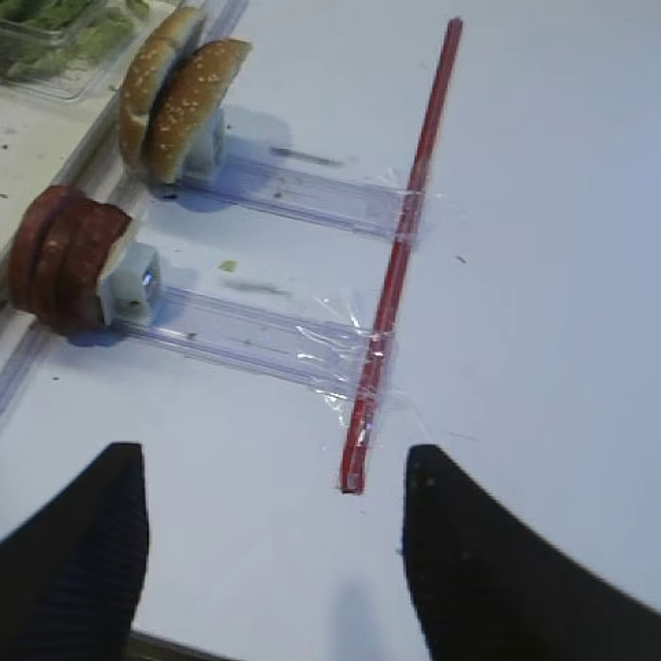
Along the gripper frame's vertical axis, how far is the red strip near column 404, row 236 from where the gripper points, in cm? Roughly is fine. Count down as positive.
4
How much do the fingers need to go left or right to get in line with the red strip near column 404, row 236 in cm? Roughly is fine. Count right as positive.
8
